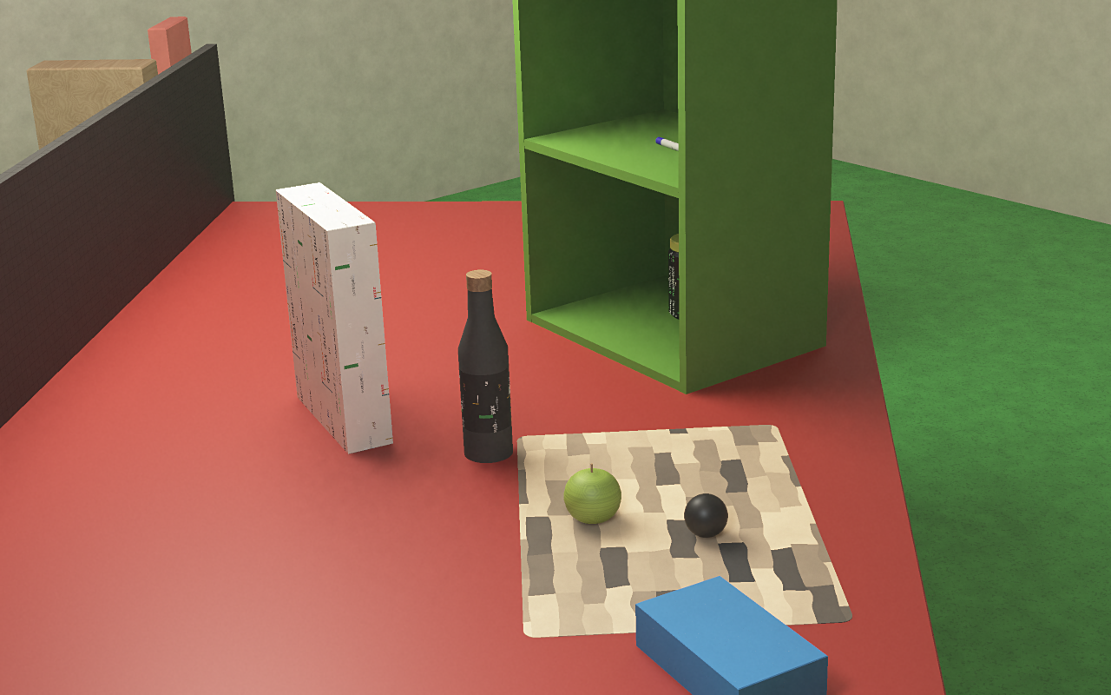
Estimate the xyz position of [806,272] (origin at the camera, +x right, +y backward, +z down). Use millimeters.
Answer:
(342, -2143, -102)

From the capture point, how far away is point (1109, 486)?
3.343 m

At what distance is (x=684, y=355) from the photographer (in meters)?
2.053

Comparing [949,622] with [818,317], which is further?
[949,622]

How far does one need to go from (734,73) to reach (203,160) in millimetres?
1206

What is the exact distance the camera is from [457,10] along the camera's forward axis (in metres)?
5.361

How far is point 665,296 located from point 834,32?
0.511 m

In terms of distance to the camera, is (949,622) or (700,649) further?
(949,622)

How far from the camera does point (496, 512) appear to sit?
1781mm

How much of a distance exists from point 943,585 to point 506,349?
4.752 ft

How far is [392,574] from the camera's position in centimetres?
166.1

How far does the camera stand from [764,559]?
1.663 meters

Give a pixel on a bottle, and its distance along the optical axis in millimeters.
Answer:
(484, 377), 1859 millimeters

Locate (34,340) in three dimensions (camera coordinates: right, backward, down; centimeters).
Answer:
(-70.9, -214.1, -1.0)

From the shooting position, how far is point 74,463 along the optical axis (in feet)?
6.363

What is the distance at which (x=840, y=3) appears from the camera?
5.594m

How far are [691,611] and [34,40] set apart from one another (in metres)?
3.558

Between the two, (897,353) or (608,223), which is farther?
(897,353)

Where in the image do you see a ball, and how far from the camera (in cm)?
(706, 515), 168.3 cm
